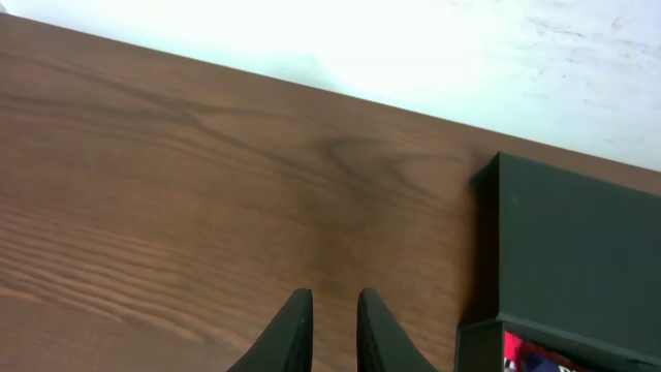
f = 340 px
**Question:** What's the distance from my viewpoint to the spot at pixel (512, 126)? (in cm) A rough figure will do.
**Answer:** 50

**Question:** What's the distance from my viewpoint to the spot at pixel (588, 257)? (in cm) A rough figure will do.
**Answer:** 32

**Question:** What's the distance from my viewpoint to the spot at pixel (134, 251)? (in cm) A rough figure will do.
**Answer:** 35

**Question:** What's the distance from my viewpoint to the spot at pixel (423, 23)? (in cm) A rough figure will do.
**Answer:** 41

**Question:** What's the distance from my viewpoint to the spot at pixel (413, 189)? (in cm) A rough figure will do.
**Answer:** 43

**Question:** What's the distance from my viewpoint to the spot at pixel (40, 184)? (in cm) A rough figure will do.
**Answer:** 37

